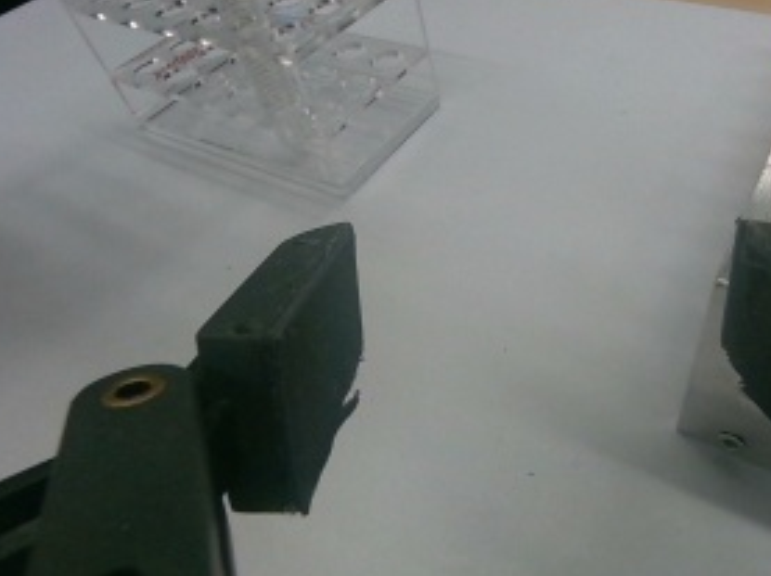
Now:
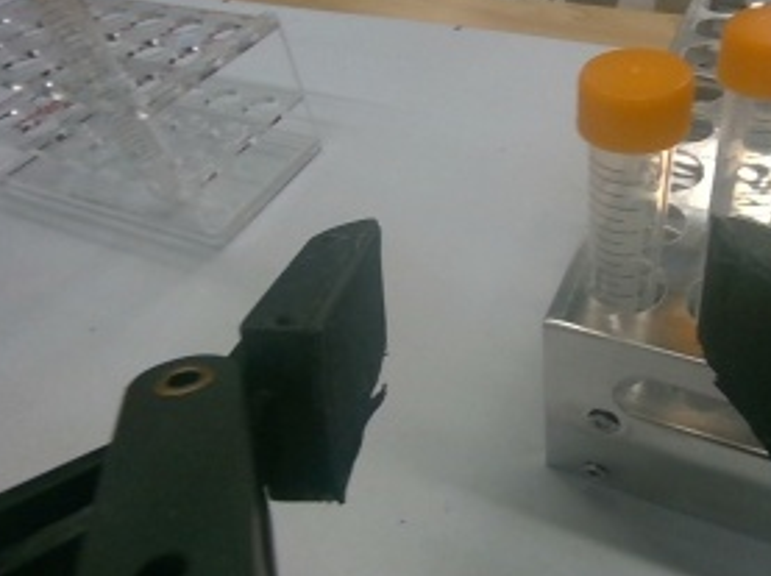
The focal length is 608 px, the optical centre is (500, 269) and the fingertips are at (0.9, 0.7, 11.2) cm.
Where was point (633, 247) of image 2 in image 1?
out of view
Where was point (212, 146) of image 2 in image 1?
[342, 97]
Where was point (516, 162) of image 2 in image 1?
[639, 125]
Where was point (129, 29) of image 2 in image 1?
out of view
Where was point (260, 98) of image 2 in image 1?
[384, 53]
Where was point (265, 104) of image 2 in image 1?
[390, 58]
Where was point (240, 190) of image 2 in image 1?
[364, 142]
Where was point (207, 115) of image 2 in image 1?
[335, 67]
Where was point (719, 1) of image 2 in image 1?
out of view
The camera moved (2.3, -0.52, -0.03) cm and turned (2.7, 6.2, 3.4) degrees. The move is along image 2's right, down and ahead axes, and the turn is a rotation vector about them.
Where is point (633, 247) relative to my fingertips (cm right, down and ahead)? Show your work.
Match in image 1: out of view, so can't triangulate
Estimated depth: about 12.9 cm
Right of the camera = (x - centre x) * depth / focal length = (633 - 500) * 12.9 / 608 = 2.8 cm
Down from the camera = (y - centre y) * depth / focal length = (247 - 269) * 12.9 / 608 = -0.5 cm
Offset = (right, down, depth) - fingertips = (2.8, -0.5, 12.9) - (0.9, 0.7, 11.2) = (1.9, -1.2, 1.7) cm
Would the fingertips close on that exact spot? no
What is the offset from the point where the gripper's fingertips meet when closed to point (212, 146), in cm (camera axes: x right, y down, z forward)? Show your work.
Match in image 1: (342, 97)
Lens distortion: small
Corrected for the turn = (342, 97) rotated by (-2.7, -6.2, -3.4) degrees = (262, 134)
Disparity in x = 262 - 212 = 50 px
Pixels from centre = 262 - 500 = -238 px
Depth = (focal length * move right - pixels from centre * move ahead) / disparity = (608 * 2.3 - (-238) * (-0.03)) / 50 = (1398.4 - 7.14) / 50 = 1391.26 / 50 = 27.8 cm
Right of the camera = (x - centre x) * depth / focal length = (212 - 500) * 27.8 / 608 = -13.2 cm
Down from the camera = (y - centre y) * depth / focal length = (146 - 269) * 27.8 / 608 = -5.6 cm
Offset = (right, down, depth) - fingertips = (-13.2, -5.6, 27.8) - (0.9, 0.7, 11.2) = (-14.1, -6.3, 16.6) cm
Would the fingertips close on that exact spot? no
